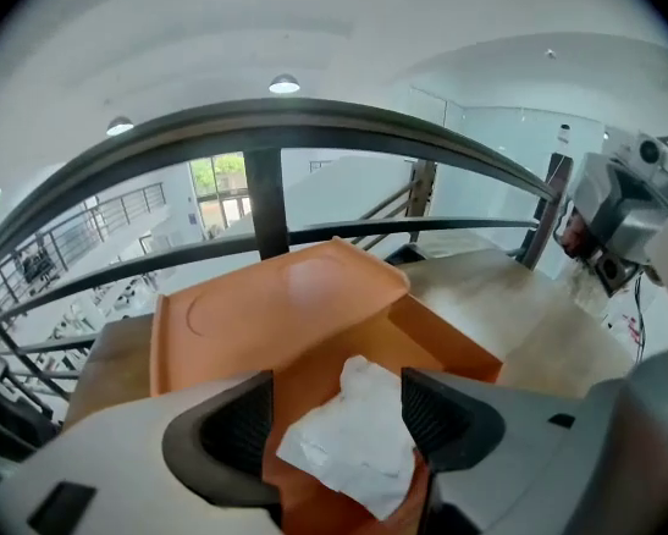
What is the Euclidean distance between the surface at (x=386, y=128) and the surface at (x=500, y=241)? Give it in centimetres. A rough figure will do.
Roughly 470cm in a straight line.

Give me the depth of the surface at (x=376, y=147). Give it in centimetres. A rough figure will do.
Estimated at 30cm.

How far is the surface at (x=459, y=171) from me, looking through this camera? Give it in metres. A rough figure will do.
Around 3.44m.

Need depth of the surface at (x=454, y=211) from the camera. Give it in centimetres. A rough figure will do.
385cm, roughly.

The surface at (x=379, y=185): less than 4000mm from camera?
yes

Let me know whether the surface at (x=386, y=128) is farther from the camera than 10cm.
yes

